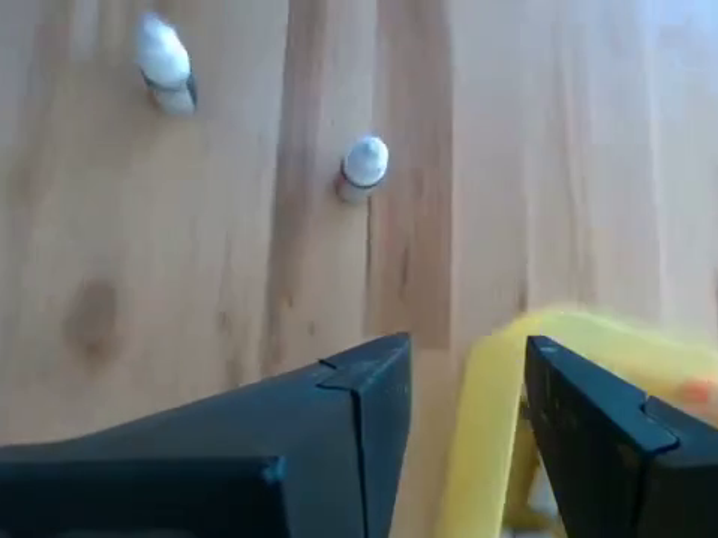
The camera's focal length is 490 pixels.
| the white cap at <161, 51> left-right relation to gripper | left |
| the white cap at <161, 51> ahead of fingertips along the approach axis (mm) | 97 |
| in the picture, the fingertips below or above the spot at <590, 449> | above |
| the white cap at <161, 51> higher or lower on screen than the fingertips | higher |
